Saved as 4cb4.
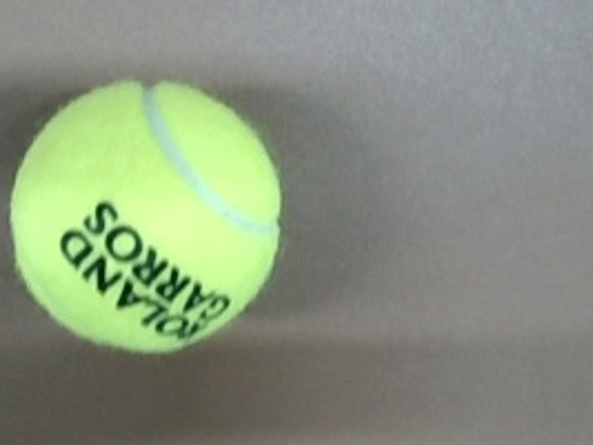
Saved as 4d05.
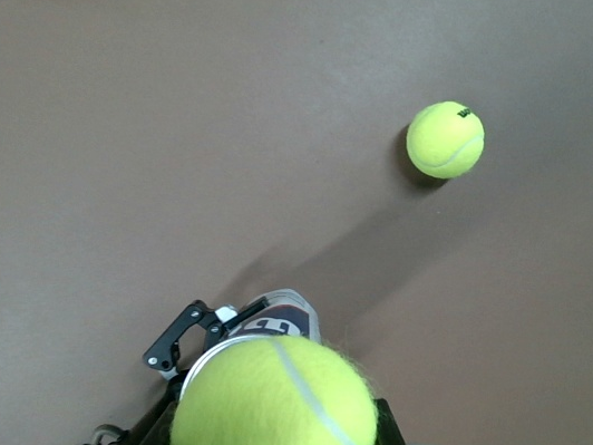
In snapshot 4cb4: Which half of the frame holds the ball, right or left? Left.
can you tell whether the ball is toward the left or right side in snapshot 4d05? Right.
